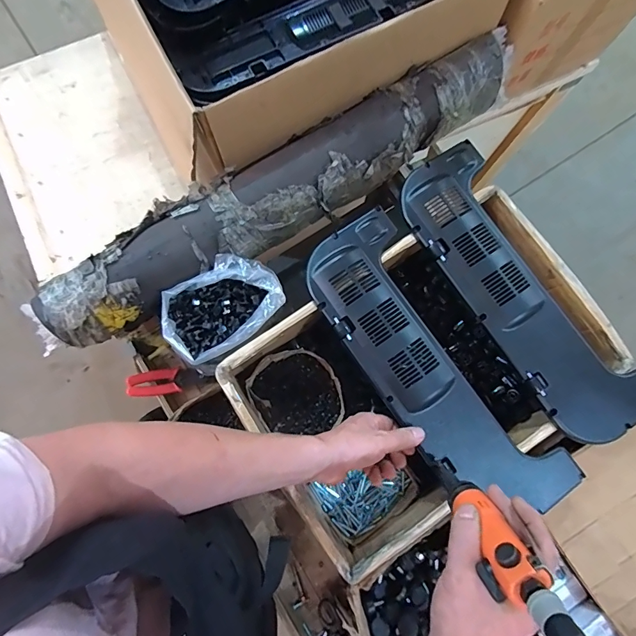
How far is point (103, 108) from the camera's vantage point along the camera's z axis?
0.838 m

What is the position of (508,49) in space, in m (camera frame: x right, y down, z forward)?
(0.314, -0.441, 0.672)

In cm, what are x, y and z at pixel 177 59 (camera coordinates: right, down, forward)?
(-22.6, -41.6, 65.9)

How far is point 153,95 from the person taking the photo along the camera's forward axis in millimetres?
985

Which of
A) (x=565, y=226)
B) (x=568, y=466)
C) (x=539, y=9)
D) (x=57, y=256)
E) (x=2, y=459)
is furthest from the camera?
(x=565, y=226)

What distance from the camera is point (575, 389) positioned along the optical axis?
0.578 metres

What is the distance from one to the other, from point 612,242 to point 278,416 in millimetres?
1461

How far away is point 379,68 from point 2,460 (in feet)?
2.187

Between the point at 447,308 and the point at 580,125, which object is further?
the point at 580,125

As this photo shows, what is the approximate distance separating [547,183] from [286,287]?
125.9cm

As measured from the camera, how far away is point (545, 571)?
32.2 cm

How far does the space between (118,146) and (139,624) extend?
0.825m

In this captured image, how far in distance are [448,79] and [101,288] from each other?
0.619m

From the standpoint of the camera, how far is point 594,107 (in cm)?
157.3

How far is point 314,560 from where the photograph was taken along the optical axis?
0.726m

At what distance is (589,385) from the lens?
1.910ft

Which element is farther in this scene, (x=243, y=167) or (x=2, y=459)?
(x=243, y=167)

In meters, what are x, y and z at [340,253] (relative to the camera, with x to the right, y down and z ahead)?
(0.032, -0.094, 0.594)

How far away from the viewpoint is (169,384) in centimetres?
74.0

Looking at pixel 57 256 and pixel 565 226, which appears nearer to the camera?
pixel 57 256

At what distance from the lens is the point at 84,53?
0.853 metres

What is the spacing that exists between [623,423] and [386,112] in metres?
0.571

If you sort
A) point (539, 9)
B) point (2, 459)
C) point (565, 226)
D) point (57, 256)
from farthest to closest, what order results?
point (565, 226) → point (57, 256) → point (539, 9) → point (2, 459)
